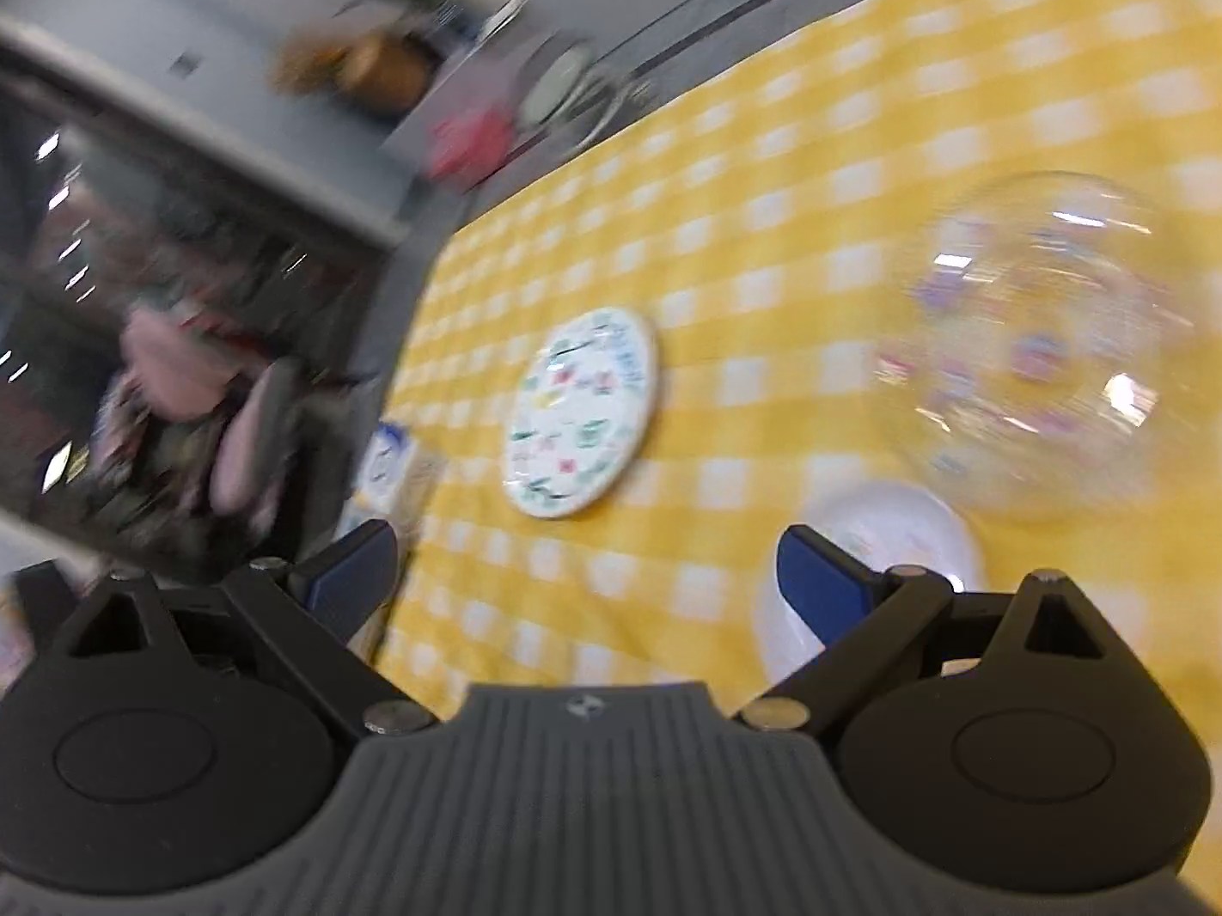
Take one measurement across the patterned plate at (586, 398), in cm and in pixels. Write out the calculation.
True size ~ 14.7 cm
Opposite edges: (546, 517), (616, 308)
Size in the image = sqrt((616 - 546)**2 + (517 - 308)**2) = 220 px
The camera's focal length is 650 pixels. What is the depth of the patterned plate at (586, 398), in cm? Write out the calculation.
Depth = focal length * true size / size in the image = 650 * 14.7 / 220 = 43.4 cm
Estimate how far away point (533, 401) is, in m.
0.476
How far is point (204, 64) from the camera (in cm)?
217.4
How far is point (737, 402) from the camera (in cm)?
33.2
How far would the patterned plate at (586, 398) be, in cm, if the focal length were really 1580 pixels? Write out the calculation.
Depth = focal length * true size / size in the image = 1580 * 14.7 / 220 = 105.6 cm
